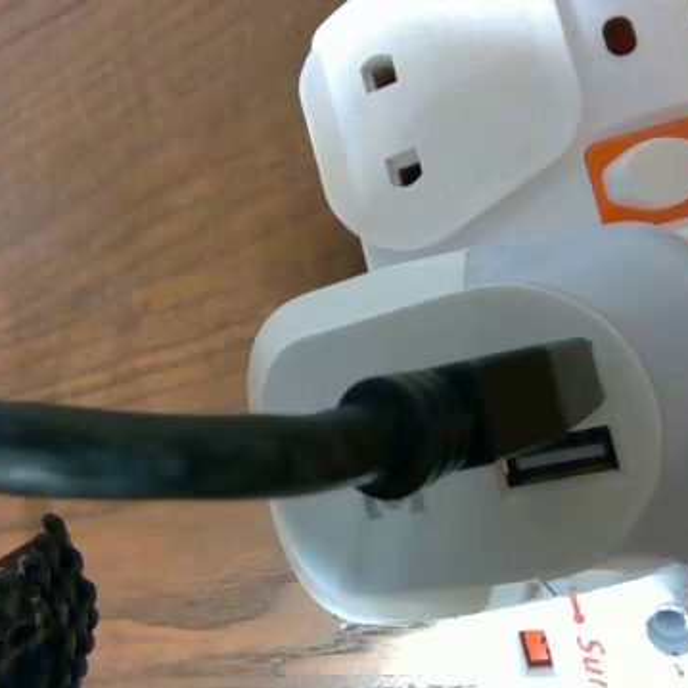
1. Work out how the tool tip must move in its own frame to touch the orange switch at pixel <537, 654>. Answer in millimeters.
30 right; 25 down; 5 forward
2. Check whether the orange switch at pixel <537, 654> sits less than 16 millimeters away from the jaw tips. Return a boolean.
False
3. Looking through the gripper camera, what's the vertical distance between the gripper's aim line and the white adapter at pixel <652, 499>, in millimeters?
25 up
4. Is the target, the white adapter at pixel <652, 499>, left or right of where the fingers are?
right
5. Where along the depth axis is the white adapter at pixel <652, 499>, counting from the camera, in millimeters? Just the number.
70
